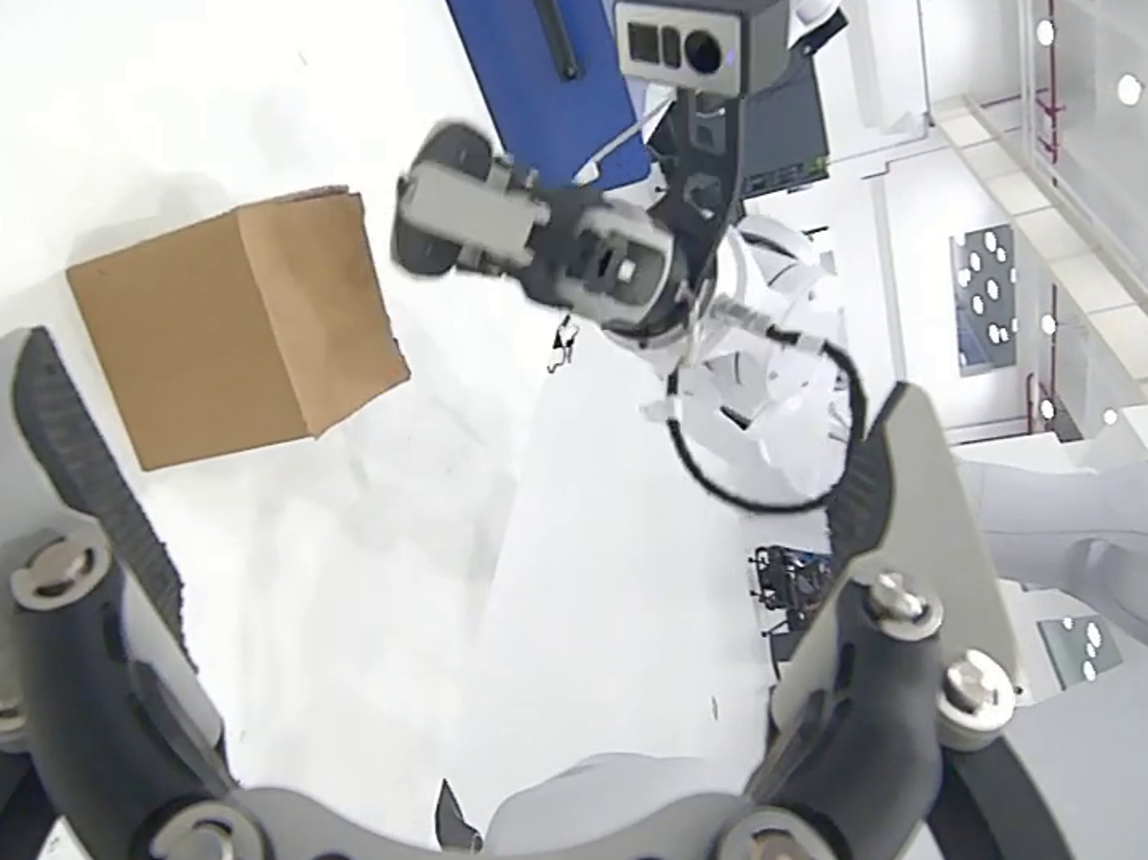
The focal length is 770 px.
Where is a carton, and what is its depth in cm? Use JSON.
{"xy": [236, 330], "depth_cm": 25.8}
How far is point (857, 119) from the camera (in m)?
6.854
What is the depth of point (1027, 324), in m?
6.427
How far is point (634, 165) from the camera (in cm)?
82.5
